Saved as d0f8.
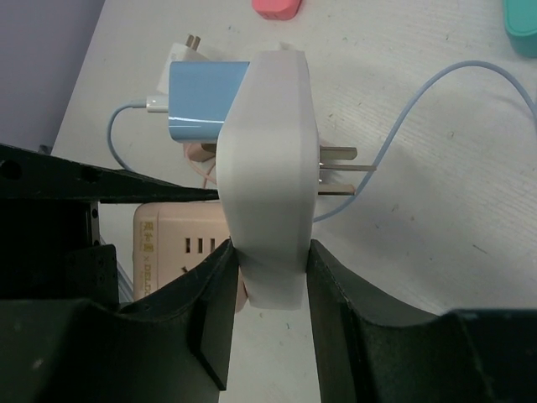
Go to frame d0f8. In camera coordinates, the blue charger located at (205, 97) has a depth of 6.7 inches.
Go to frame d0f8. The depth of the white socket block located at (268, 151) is 3.8 inches.
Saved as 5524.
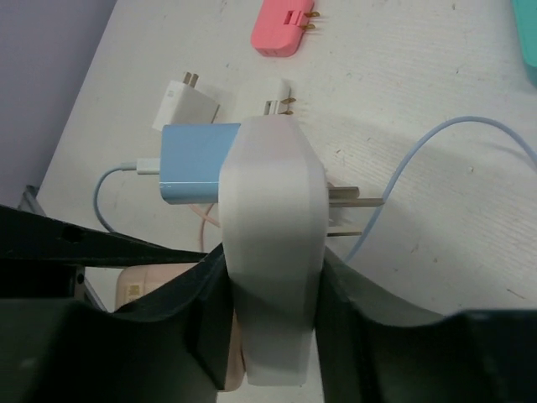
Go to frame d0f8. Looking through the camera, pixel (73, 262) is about 6.9 inches away.
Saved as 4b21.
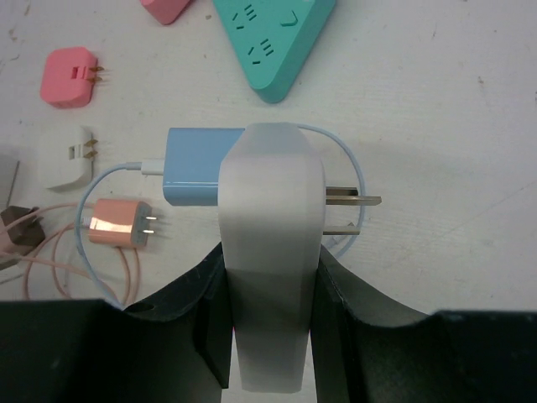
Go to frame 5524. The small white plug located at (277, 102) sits 12.2 inches from the camera.
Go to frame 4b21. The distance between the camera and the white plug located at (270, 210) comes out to 3.6 inches.
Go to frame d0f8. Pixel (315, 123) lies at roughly 4.2 inches from the camera.
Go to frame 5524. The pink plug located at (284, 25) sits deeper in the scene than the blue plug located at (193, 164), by 6.0 inches.
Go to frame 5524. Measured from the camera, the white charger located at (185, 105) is 13.4 inches away.
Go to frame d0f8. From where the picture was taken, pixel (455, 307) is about 8.8 inches away.
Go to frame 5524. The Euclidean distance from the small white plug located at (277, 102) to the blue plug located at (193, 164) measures 6.5 inches.
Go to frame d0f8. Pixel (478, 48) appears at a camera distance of 9.1 inches.
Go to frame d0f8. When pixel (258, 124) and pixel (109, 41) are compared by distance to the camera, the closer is pixel (258, 124).
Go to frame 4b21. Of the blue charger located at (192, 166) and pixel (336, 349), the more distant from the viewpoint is the blue charger located at (192, 166).
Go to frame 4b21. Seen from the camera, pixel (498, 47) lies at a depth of 10.8 inches.
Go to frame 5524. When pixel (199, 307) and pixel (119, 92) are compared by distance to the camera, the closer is pixel (199, 307).
